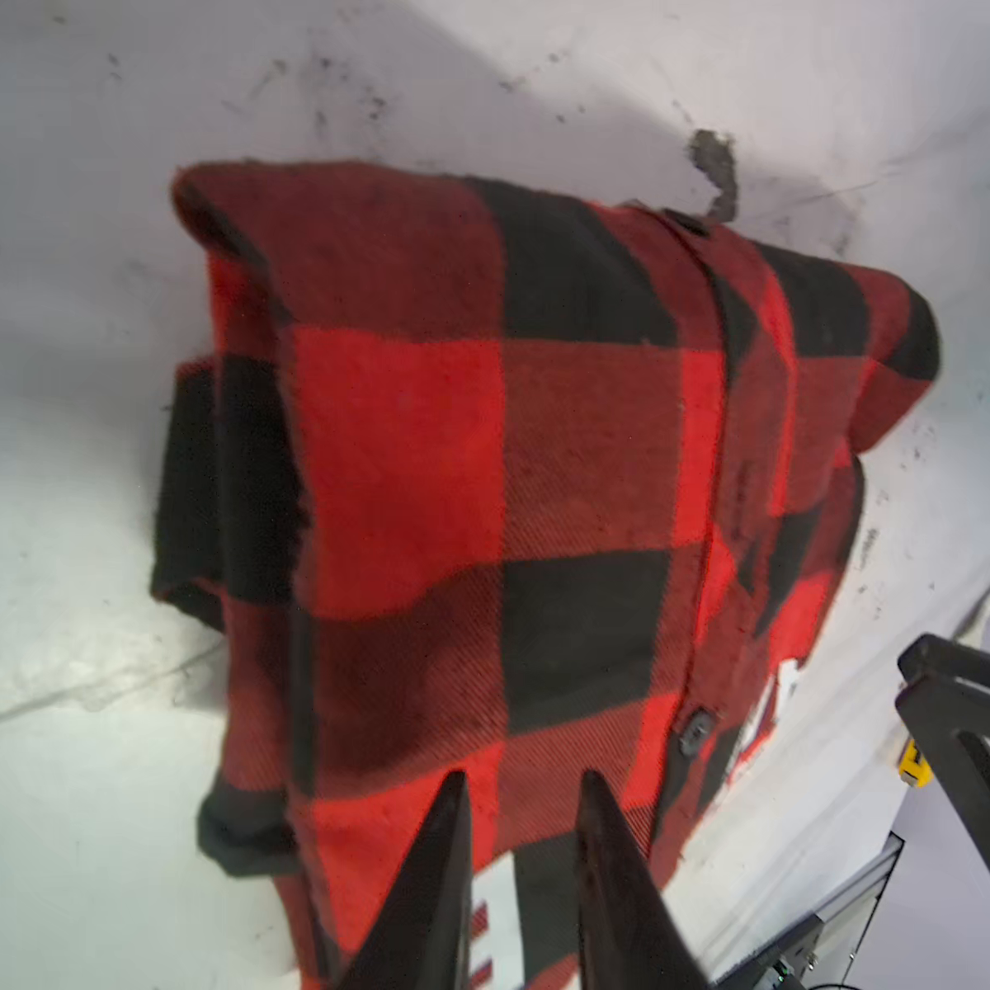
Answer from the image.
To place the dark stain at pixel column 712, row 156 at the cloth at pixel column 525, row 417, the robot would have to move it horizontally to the left in the image.
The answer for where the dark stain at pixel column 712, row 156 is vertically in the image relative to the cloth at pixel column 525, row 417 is up.
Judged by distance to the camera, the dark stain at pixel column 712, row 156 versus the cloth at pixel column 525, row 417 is farther.
